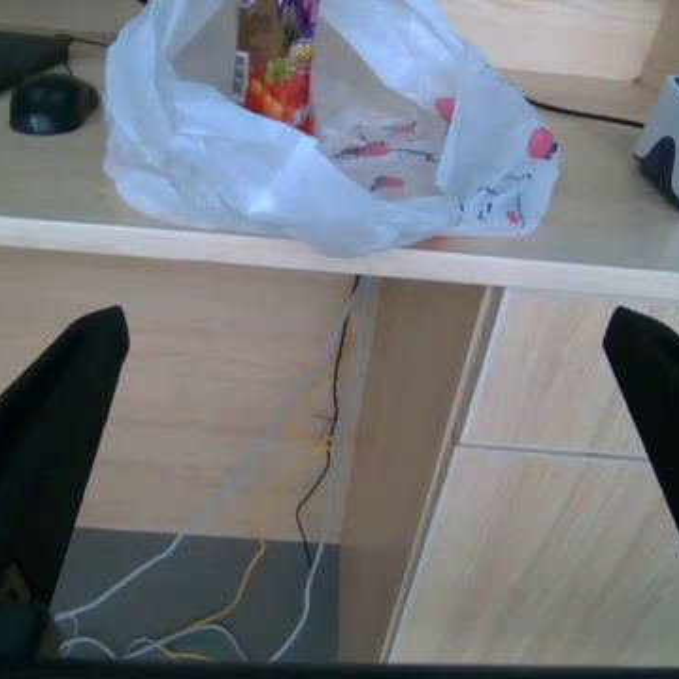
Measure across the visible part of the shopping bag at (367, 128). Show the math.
Actual size ≈ 28.2 cm
Edge pixels: (108, 128), (547, 128)
Size in the image = 547 - 108 = 439 px
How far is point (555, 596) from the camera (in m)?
0.556
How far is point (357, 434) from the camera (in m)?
1.018
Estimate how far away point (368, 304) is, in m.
0.876
